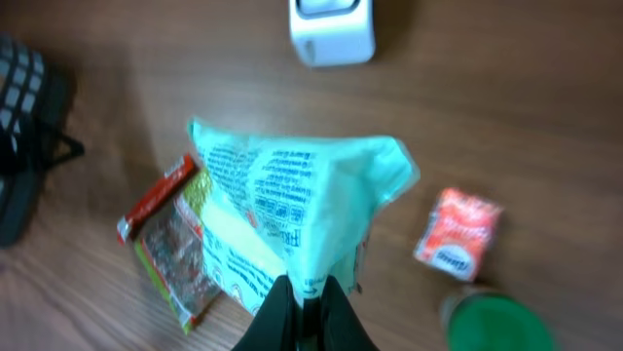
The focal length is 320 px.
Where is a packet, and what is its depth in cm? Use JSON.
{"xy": [453, 244], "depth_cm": 28.1}
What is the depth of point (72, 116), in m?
0.533
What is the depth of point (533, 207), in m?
0.293
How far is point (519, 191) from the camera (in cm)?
30.0
